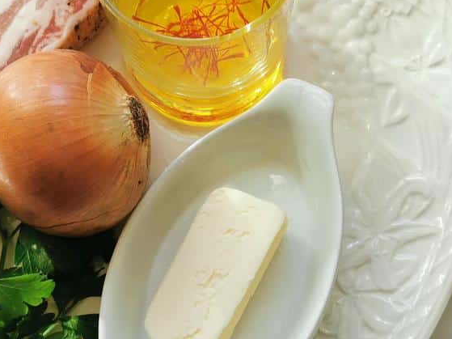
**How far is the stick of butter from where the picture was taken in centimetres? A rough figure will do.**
42

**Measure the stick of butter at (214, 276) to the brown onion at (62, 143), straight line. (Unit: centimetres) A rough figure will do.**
8

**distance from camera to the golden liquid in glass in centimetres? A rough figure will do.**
46

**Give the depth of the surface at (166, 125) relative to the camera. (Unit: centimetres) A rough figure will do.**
46

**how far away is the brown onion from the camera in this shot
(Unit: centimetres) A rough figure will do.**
40

